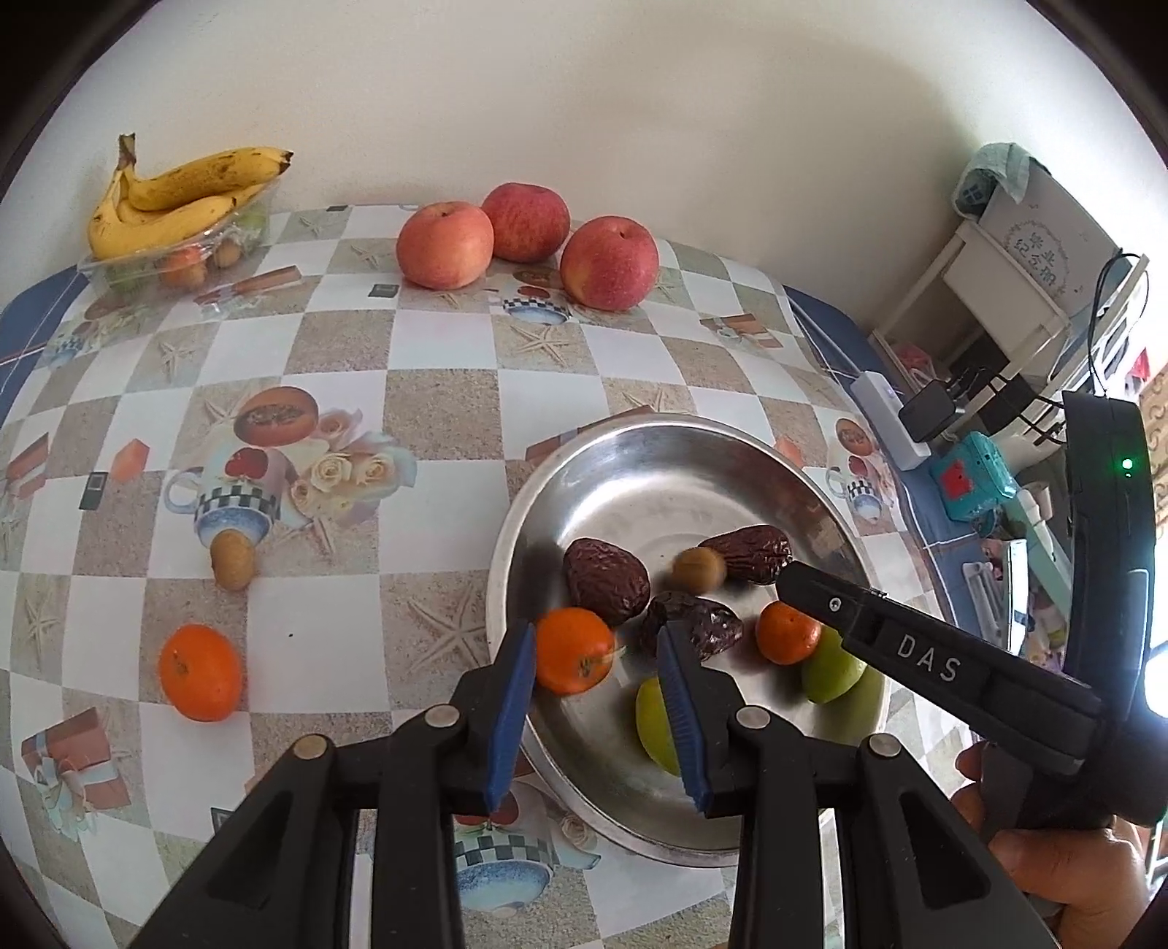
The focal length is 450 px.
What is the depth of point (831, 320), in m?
0.519
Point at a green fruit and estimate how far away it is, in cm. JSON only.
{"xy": [829, 670], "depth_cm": 20.7}
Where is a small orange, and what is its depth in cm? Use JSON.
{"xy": [574, 640], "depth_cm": 17.1}
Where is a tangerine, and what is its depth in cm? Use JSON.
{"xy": [785, 634], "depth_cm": 21.0}
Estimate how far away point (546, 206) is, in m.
0.299
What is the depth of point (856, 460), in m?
0.345
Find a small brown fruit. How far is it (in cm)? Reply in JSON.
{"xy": [699, 568], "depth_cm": 22.1}
